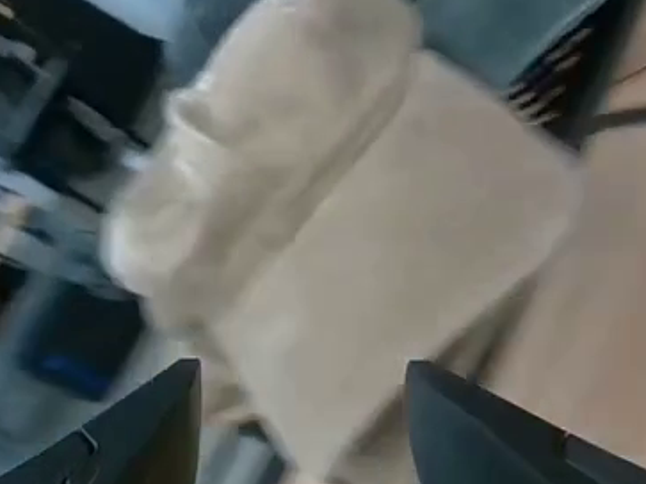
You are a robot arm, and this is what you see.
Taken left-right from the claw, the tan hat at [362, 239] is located 3cm to the right.
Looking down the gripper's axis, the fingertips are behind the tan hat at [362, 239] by 11cm.
